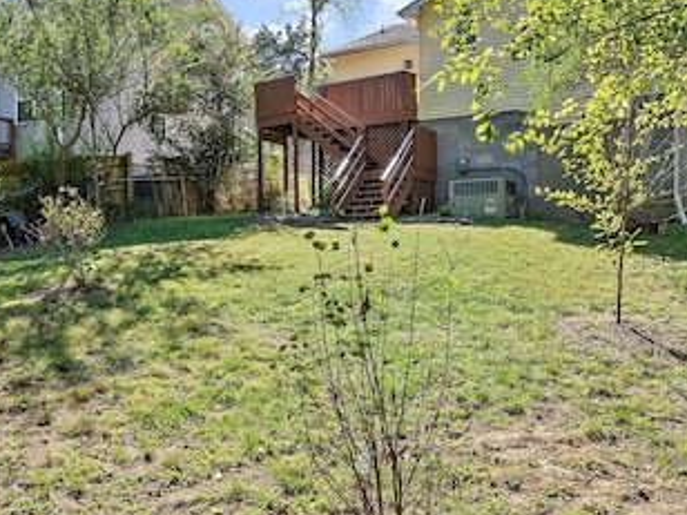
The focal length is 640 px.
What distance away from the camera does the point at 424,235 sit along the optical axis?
13557 mm

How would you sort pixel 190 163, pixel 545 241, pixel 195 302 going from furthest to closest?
1. pixel 190 163
2. pixel 545 241
3. pixel 195 302

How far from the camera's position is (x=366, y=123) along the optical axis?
721 inches

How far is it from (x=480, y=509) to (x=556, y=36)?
15.0ft

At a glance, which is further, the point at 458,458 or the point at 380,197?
the point at 380,197

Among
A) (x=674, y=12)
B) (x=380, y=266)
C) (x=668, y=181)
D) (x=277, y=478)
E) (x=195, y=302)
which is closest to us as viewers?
(x=277, y=478)

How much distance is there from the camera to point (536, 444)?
5.25 m

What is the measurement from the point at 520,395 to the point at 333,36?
71.0ft

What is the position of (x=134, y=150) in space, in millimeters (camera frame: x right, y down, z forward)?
(-6856, -3495, 20065)

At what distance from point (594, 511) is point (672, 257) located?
811 centimetres

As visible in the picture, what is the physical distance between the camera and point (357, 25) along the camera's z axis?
2528 cm

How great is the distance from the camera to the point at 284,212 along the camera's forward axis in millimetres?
17432

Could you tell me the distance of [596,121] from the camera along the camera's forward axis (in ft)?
23.8

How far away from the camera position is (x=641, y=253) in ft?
38.8

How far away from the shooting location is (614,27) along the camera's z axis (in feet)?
21.0

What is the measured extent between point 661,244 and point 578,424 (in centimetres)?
797

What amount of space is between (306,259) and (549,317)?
3946 mm

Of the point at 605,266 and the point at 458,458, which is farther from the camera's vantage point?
the point at 605,266

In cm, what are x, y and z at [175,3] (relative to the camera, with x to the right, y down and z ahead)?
(-507, -756, 1853)

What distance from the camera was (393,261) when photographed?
9986 mm

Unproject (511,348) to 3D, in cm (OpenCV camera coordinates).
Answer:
(168, 96, 714)

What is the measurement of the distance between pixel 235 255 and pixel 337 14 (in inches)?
649

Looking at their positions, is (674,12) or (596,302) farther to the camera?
(596,302)
